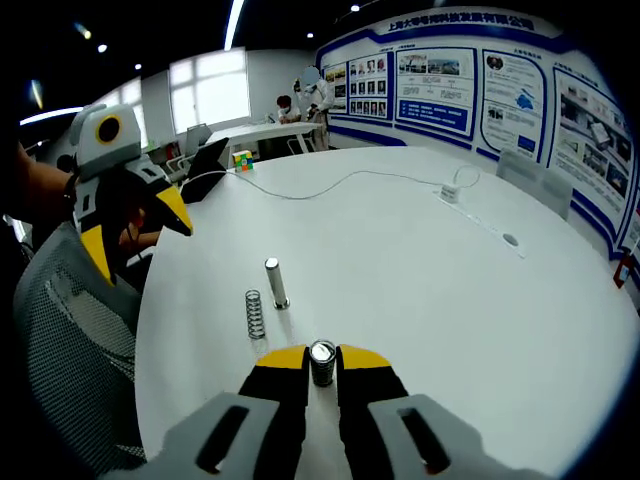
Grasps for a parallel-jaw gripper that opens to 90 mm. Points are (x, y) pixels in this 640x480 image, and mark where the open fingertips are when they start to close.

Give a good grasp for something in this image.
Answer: [[258, 288], [298, 286]]

